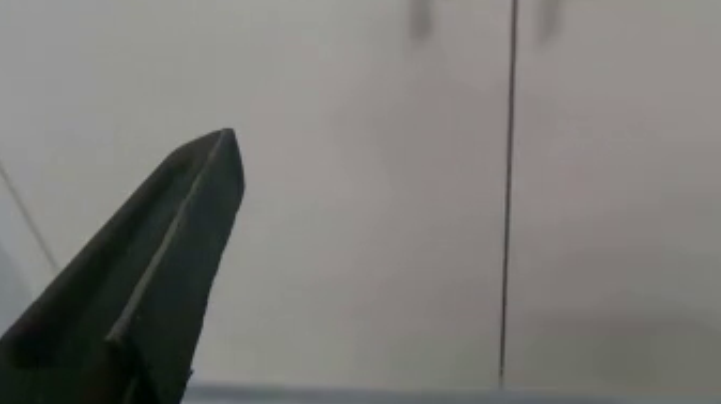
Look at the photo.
From the camera, how far is the point at 482,261? Answer: 56.7 cm
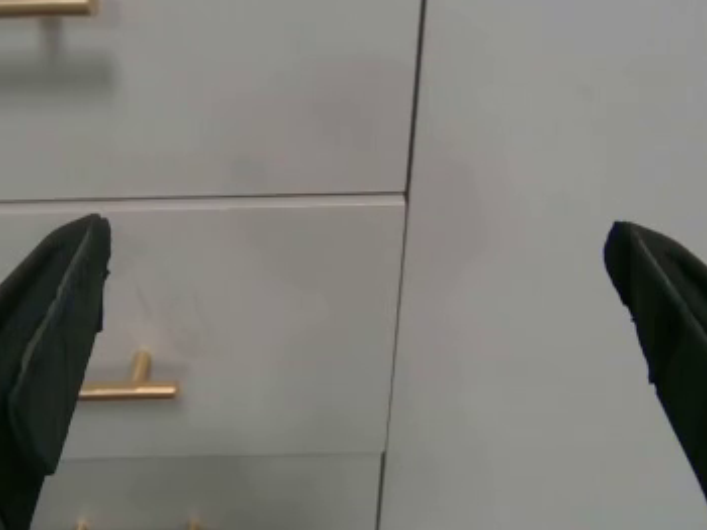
From the camera, how far is the point at 579,271? Answer: 38.9 cm
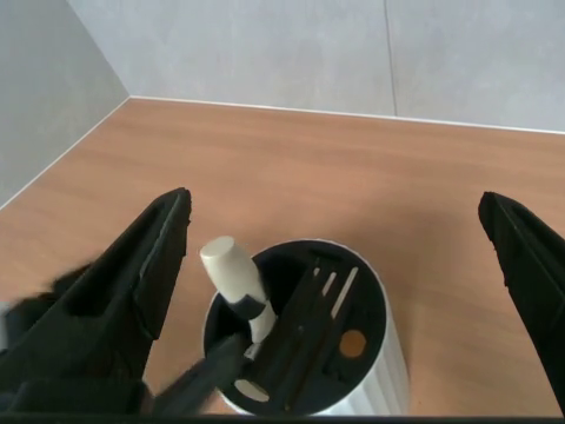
From the camera, how far is the point at 366,186? Answer: 65.0 cm
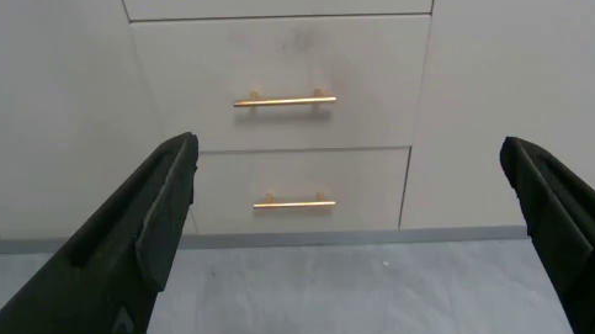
From the camera, how far is the point at 57,37? Answer: 56.4 cm
